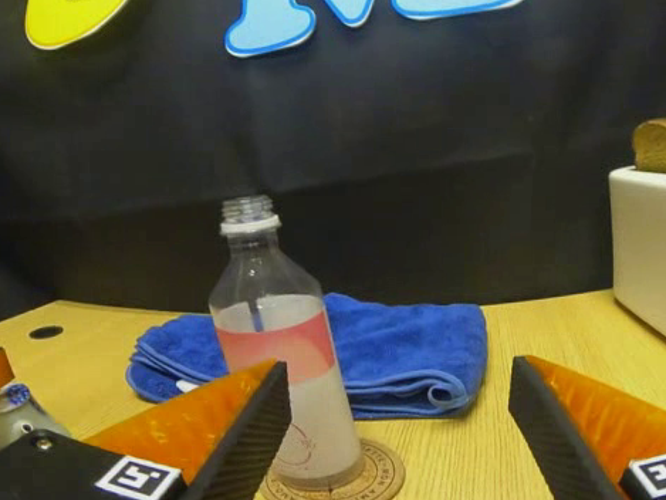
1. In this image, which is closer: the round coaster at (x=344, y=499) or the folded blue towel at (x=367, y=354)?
the round coaster
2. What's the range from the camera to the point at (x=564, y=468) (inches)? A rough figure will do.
4 in
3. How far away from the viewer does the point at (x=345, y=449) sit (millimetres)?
238 mm
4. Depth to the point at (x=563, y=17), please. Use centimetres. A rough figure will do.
39 cm
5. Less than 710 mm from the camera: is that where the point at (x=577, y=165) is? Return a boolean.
true
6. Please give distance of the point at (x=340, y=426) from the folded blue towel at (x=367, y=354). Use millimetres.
148 mm
